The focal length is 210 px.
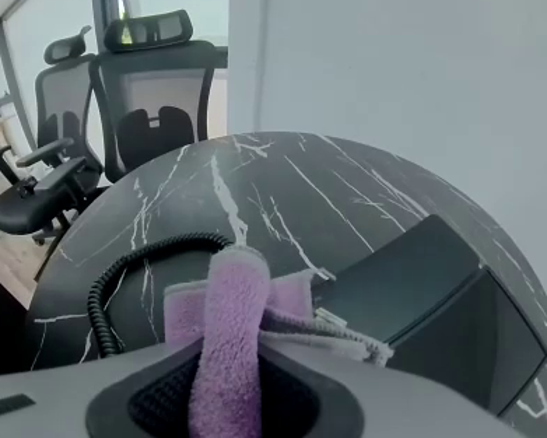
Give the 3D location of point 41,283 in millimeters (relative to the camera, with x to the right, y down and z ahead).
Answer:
(-233, 64, 129)

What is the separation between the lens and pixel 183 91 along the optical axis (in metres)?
0.713

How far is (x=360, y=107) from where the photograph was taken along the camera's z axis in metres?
0.664

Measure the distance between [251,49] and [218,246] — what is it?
2.316ft

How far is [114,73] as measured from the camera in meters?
0.591

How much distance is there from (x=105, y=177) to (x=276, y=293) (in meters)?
0.956

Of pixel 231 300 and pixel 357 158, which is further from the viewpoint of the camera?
pixel 357 158

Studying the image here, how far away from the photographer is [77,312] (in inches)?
4.87

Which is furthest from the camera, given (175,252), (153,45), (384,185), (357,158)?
(153,45)

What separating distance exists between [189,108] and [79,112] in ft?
1.820

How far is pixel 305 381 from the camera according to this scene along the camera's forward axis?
61 mm

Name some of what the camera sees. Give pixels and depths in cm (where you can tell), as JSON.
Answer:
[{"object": "phone", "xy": [431, 297]}, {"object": "cloth", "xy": [225, 326], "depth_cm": 8.5}]

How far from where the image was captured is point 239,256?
10.2 cm

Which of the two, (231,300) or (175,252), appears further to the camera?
(175,252)

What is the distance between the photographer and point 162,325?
0.457ft

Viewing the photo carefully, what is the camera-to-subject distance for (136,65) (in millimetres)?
612

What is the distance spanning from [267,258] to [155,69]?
0.874 m

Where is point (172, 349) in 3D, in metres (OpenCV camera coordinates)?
(-0.041, 0.056, 0.073)
